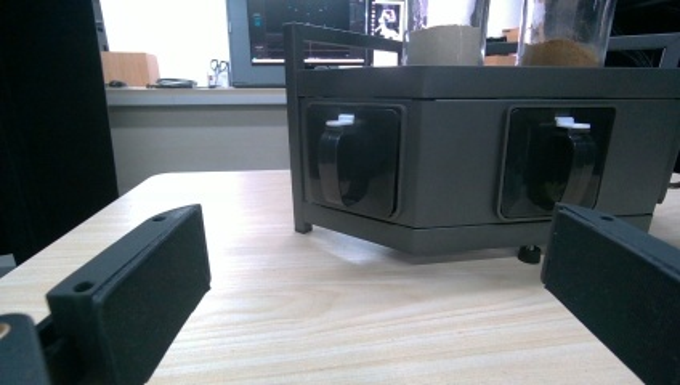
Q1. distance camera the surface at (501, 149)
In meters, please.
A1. 0.205 m

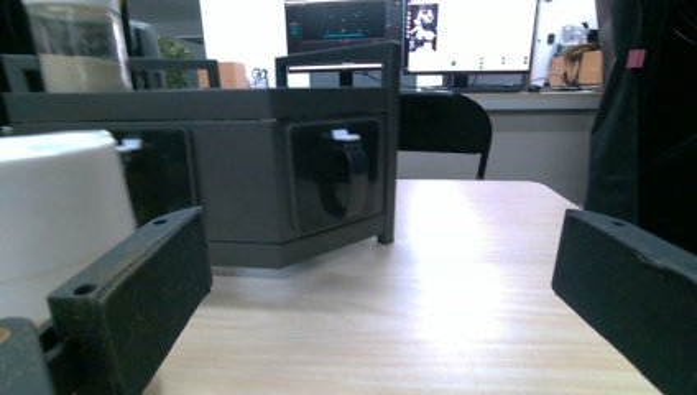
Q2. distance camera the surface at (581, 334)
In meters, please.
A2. 0.168 m

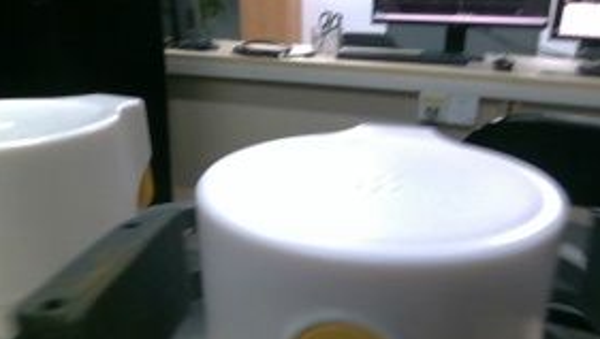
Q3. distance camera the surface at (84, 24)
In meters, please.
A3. 1.358 m

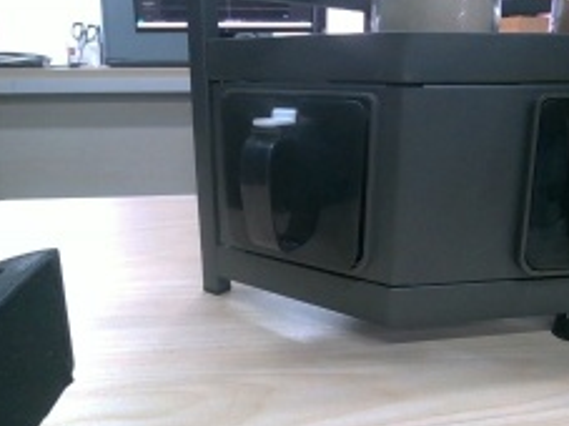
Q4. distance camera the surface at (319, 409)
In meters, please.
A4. 0.181 m

